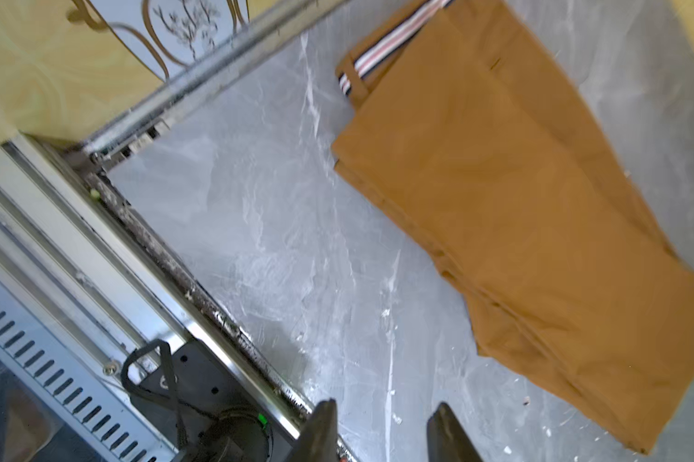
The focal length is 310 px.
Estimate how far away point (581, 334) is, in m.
0.361
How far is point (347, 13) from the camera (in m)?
0.339
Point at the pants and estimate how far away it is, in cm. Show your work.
Position in the image: (530, 207)
Edges: (377, 28), (675, 409)
Apparent size = √((675 - 377)² + (409 - 28)²) = 484 px
Real size ≈ 54.6 cm
Depth = focal length × real size / apparent size = 310 × 54.6 / 484 = 35.0 cm
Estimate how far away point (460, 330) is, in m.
0.364
